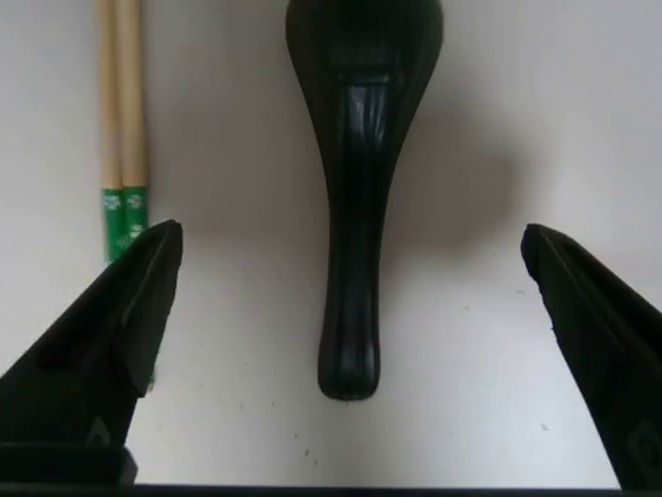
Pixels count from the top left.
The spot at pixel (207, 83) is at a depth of 15.4 cm.
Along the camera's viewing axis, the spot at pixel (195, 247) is 16.5 cm out.
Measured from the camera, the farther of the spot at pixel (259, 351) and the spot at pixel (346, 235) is the spot at pixel (259, 351).
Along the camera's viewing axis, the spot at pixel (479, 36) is 15.2 cm out.
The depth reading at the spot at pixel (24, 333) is 16.8 cm.
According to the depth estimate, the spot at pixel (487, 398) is 17.8 cm from the camera.
